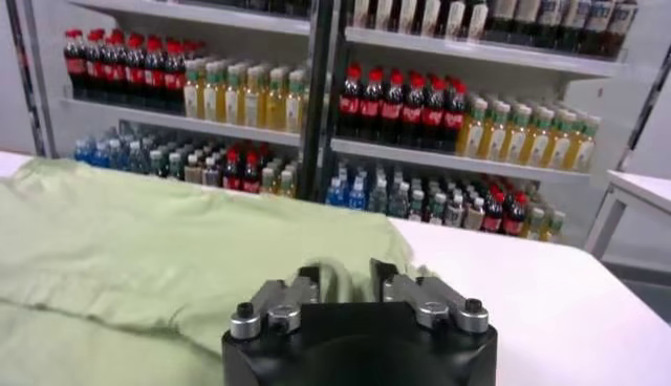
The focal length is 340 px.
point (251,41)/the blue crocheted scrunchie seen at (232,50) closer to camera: Not found
